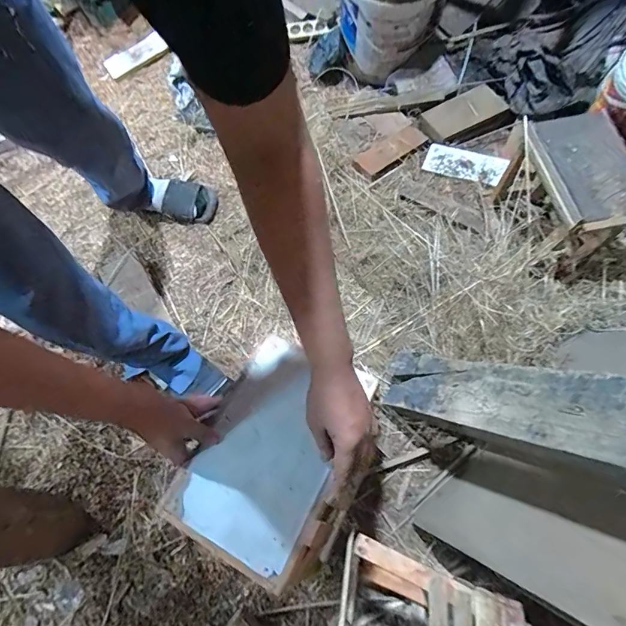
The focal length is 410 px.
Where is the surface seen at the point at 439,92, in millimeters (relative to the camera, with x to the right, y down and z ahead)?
(373, -650, 1199)

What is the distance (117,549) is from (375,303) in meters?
0.755

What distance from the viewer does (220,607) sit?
0.760 meters

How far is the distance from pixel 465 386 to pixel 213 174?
3.056ft

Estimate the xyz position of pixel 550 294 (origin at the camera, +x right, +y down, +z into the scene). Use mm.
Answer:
(518, -40, 890)

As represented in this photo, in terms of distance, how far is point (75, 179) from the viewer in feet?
3.988

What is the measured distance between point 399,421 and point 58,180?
1.188 meters

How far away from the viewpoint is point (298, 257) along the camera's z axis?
409 millimetres

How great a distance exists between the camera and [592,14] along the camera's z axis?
1.255 m

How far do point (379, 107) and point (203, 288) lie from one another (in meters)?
0.805

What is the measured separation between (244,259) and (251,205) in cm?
67.8

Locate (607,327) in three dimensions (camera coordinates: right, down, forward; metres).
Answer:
(0.604, 0.029, 0.836)

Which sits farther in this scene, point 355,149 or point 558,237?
point 355,149

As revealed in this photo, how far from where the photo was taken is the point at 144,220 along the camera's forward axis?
1144mm

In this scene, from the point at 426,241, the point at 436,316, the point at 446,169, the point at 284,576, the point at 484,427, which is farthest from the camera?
the point at 446,169

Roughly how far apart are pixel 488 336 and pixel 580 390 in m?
0.264

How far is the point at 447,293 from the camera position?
910 mm

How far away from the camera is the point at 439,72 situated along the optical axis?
1209mm

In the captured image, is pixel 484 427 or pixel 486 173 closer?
pixel 484 427

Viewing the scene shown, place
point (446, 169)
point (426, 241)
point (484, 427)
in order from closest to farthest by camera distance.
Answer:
point (484, 427)
point (426, 241)
point (446, 169)

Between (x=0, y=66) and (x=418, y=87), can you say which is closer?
(x=0, y=66)

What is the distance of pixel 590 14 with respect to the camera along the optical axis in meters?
1.262

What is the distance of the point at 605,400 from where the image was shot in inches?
19.58
